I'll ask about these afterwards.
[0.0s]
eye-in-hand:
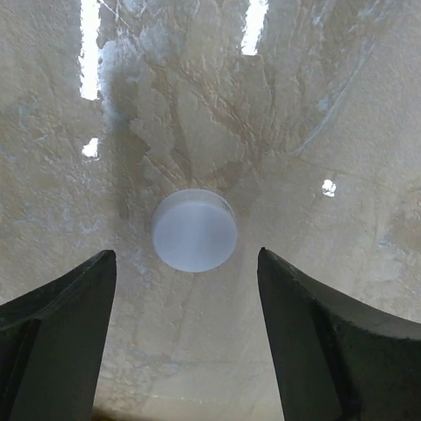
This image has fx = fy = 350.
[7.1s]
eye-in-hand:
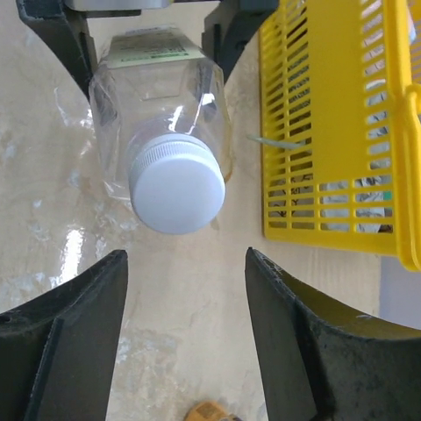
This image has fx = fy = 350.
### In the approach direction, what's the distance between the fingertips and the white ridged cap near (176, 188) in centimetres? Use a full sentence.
The forward distance from the fingertips along the gripper's axis to the white ridged cap near (176, 188) is 1.7cm.

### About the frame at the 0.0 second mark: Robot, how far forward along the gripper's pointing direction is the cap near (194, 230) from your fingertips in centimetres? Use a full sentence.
In the gripper's forward direction, the gap from the tips to the cap near (194, 230) measures 1.3cm.

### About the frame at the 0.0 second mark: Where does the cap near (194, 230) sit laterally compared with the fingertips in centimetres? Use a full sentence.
In the left-right direction, the cap near (194, 230) is displaced from the claw by 0.4cm right.

